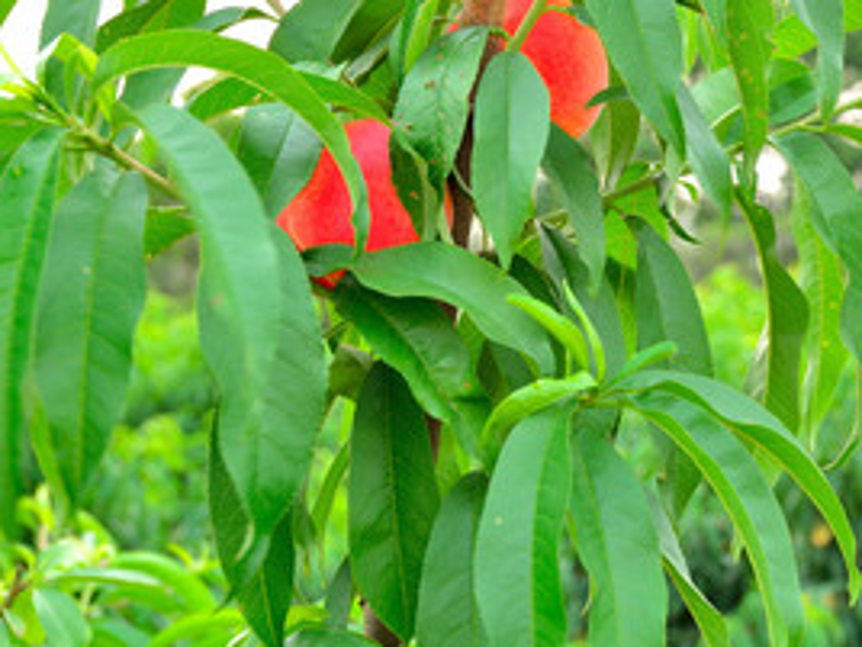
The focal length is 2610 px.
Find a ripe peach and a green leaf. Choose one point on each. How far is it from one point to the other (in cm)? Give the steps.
Ripe peach: at (339, 207), depth ≈ 105.3 cm
Green leaf: at (249, 320), depth ≈ 83.5 cm
Offset in the image plane ≈ 3.2 cm
Depth offset = 105.3 - 83.5 = 21.8 cm
Straight-line distance = sqrt(offset in the image plane^2 + depth offset^2) = sqrt(3.2^2 + 21.8^2) = 22.0 cm
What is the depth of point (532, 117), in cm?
97.6
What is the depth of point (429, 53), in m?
1.021
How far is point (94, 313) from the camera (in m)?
0.860
